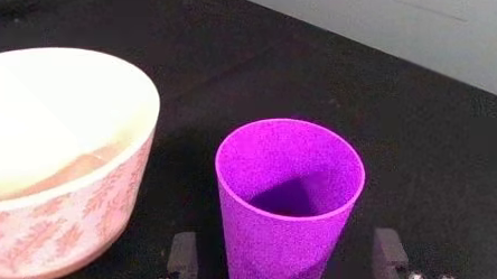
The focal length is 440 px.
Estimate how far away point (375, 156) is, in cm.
33.6
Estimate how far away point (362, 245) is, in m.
0.269
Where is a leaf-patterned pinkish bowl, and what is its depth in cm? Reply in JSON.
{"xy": [25, 143], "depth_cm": 27.8}
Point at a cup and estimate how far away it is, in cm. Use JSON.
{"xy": [291, 177], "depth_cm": 22.9}
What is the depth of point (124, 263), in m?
0.246
